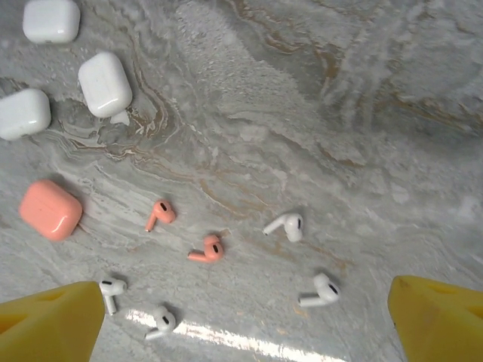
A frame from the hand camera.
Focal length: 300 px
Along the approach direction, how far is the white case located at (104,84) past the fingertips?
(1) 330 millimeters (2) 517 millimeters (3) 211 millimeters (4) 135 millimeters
3
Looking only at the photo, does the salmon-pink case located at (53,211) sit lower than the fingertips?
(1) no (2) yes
1
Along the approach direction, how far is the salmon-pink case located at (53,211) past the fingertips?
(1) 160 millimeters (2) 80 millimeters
1
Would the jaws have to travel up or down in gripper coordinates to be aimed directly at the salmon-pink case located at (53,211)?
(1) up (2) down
2
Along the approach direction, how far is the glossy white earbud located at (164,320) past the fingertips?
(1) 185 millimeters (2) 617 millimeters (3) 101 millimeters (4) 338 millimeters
3
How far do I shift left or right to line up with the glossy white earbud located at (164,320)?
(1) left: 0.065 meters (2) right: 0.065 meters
1
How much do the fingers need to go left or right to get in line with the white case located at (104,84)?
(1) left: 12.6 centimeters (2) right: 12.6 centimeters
1
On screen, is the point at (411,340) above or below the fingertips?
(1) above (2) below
2
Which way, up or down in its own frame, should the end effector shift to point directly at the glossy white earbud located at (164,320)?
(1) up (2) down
2
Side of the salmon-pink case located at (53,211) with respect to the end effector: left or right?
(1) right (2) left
2
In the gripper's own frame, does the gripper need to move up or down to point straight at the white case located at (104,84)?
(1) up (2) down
1
